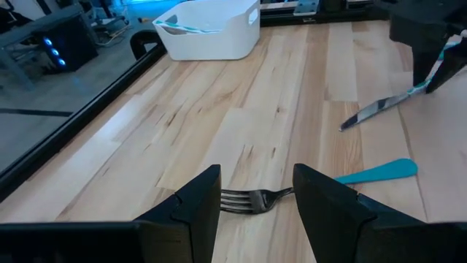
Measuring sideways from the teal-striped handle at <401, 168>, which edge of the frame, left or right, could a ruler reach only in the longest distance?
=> Left
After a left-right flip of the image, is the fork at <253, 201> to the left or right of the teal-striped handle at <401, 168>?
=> Right
